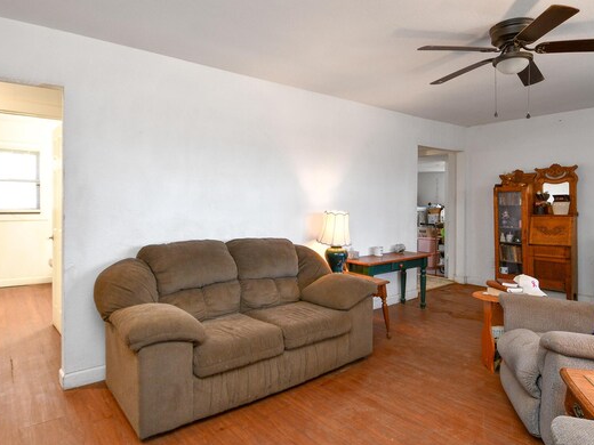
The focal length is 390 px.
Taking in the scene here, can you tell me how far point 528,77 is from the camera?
2.80 metres

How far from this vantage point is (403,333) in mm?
3916

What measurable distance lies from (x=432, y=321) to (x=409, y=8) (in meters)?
3.20

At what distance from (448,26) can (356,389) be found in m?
2.54

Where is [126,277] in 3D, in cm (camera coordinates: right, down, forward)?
(-113, 37, 260)

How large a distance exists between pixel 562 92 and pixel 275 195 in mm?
3262

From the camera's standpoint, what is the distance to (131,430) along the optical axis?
2.23 meters

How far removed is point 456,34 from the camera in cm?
270

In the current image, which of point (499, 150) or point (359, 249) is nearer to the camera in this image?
point (359, 249)

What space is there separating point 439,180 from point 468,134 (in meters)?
3.91

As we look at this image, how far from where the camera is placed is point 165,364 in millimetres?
2140

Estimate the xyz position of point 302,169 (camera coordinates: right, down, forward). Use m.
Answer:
(0.05, -0.56, 4.07)

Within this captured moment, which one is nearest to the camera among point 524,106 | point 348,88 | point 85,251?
point 85,251

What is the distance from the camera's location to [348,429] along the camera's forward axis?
2.27 metres

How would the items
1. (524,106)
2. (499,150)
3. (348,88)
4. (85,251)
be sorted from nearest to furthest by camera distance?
(85,251) < (348,88) < (524,106) < (499,150)

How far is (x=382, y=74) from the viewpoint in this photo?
11.7ft

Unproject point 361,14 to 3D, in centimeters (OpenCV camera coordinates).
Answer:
(40, -129, 241)

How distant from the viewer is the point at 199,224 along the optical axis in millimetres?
3324

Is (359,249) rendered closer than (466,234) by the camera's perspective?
Yes

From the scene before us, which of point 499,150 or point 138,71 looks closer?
point 138,71

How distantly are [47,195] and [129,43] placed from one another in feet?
14.3

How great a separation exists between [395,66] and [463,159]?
3.32 m

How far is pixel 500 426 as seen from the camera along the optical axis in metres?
2.31
